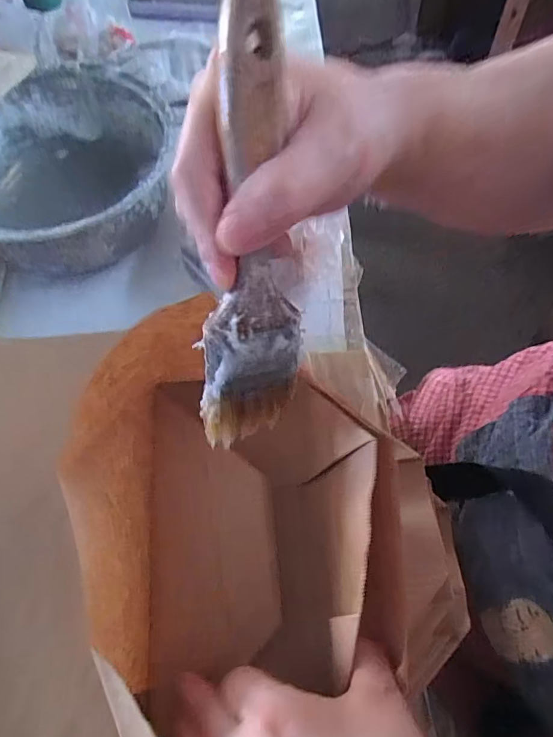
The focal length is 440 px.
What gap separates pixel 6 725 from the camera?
219 millimetres

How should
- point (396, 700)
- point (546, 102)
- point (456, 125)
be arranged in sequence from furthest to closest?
point (546, 102) > point (456, 125) > point (396, 700)

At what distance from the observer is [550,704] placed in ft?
0.827

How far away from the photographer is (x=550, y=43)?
0.308m

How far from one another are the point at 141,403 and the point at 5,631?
17.1 cm

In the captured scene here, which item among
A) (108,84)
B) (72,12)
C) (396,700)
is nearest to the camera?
(396,700)

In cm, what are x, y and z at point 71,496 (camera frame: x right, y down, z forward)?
(-10.3, 6.6, 21.2)

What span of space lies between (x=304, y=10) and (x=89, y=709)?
2.690 ft

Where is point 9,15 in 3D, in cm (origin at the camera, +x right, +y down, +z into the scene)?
(-30.5, -38.3, 61.2)

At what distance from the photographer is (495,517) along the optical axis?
303 millimetres

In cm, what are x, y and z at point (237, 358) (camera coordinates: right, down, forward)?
(-1.8, 0.0, 20.9)

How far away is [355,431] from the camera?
237 mm

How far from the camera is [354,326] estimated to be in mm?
422

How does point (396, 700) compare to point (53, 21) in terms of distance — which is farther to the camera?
point (53, 21)

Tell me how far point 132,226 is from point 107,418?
22.7 centimetres

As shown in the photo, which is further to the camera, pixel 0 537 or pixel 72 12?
pixel 72 12

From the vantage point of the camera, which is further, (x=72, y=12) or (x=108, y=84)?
(x=72, y=12)

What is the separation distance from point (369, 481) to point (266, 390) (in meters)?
0.069

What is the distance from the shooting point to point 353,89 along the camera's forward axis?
19.9 cm

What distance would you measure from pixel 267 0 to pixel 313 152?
41 millimetres

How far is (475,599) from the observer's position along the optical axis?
297 mm

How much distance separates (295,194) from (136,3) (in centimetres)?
66.7

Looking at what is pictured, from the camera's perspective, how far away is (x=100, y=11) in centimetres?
62.7
